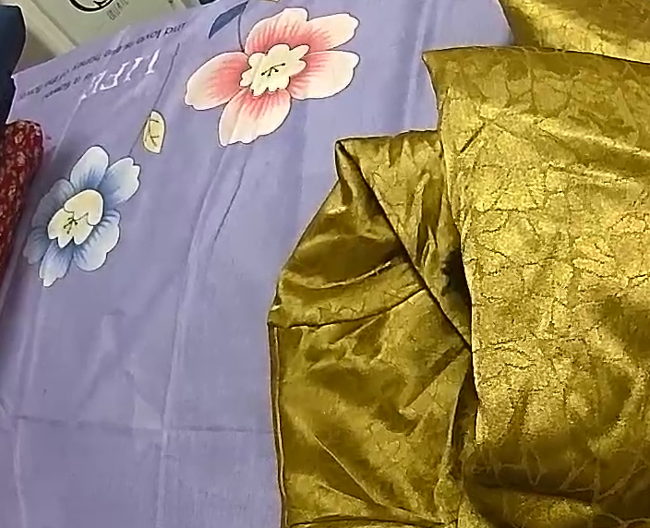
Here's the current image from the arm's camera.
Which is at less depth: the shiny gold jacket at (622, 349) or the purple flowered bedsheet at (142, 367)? The shiny gold jacket.
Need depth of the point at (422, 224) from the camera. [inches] 14 in.
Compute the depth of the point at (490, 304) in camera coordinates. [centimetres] 19 cm.
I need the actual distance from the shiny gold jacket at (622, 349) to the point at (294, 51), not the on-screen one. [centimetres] 45 cm.
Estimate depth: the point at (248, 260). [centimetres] 43 cm.
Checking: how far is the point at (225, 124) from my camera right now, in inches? 20 in.
